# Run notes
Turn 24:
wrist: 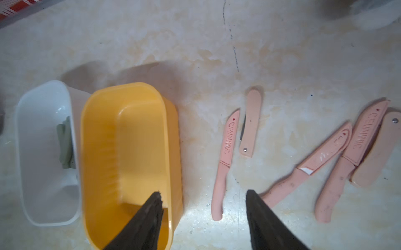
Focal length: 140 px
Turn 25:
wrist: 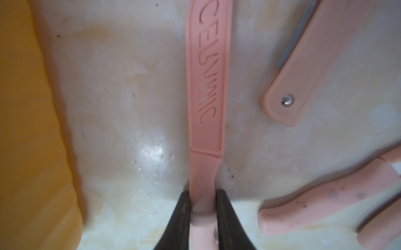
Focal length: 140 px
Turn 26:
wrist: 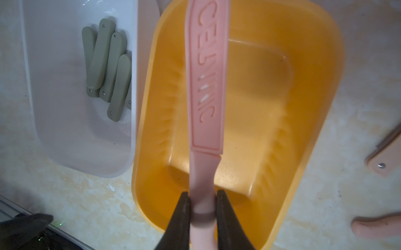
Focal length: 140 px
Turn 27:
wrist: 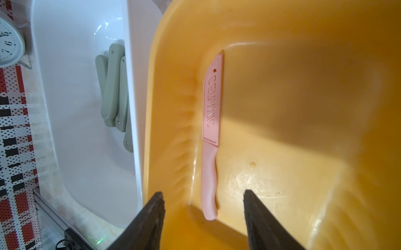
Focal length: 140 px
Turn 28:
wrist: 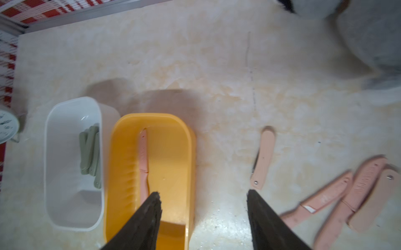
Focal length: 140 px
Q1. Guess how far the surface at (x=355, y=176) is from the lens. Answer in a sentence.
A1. The z-distance from the camera to the surface at (x=355, y=176) is 215 mm.

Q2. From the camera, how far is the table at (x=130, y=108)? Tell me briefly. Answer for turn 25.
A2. The table at (x=130, y=108) sits 78 mm from the camera.

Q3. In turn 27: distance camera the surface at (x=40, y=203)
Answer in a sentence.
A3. Looking through the camera, the surface at (x=40, y=203) is about 445 mm away.

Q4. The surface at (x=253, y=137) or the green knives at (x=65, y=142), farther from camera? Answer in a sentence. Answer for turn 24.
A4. Comparing how far the surface at (x=253, y=137) and the green knives at (x=65, y=142) are from the camera, the farther is the green knives at (x=65, y=142).

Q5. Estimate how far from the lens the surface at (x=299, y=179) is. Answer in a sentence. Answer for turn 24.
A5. The camera is separated from the surface at (x=299, y=179) by 205 mm.

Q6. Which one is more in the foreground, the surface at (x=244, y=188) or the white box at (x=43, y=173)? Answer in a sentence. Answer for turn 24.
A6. Looking at the surface at (x=244, y=188) and the white box at (x=43, y=173), the camera sits closer to the surface at (x=244, y=188).

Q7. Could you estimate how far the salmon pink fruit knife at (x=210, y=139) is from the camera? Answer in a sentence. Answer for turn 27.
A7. In camera coordinates, the salmon pink fruit knife at (x=210, y=139) has a depth of 159 mm.

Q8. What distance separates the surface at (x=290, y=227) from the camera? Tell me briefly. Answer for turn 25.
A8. The depth of the surface at (x=290, y=227) is 99 mm.

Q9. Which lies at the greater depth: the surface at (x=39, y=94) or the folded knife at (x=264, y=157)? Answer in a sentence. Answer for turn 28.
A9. Of the surface at (x=39, y=94) and the folded knife at (x=264, y=157), the one sitting further away is the surface at (x=39, y=94).

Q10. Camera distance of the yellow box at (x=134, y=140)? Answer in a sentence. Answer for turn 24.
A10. The z-distance from the camera to the yellow box at (x=134, y=140) is 288 mm.

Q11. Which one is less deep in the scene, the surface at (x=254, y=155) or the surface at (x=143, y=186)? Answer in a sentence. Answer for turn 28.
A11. Comparing how far the surface at (x=254, y=155) and the surface at (x=143, y=186) are from the camera, the nearer is the surface at (x=254, y=155).

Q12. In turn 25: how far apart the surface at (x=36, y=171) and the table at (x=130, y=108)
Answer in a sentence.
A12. Taking depth into account, the surface at (x=36, y=171) and the table at (x=130, y=108) are 50 mm apart.

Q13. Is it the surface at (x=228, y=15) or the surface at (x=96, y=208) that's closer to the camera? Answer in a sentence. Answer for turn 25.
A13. Comparing how far the surface at (x=228, y=15) and the surface at (x=96, y=208) are from the camera, the nearer is the surface at (x=228, y=15).

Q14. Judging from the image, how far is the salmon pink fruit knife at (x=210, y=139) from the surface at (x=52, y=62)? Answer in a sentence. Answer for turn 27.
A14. A straight line from the salmon pink fruit knife at (x=210, y=139) to the surface at (x=52, y=62) would be 222 mm long.

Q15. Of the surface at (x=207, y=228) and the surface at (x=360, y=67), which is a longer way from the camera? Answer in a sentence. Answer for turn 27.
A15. Of the surface at (x=207, y=228) and the surface at (x=360, y=67), the camera is farther from the surface at (x=207, y=228).

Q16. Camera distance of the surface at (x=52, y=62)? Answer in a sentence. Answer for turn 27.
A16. Looking through the camera, the surface at (x=52, y=62) is about 181 mm away.

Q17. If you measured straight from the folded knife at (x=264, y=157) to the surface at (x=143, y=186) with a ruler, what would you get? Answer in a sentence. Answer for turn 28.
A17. The Euclidean distance from the folded knife at (x=264, y=157) to the surface at (x=143, y=186) measures 257 mm.

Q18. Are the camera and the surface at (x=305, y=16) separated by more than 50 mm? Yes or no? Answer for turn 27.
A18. yes

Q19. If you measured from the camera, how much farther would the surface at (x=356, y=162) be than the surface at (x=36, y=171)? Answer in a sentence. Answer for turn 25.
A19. The extra depth of the surface at (x=356, y=162) over the surface at (x=36, y=171) is 22 mm.

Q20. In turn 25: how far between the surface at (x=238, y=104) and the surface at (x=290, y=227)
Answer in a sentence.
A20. A string stretched from the surface at (x=238, y=104) to the surface at (x=290, y=227) would measure 92 mm.

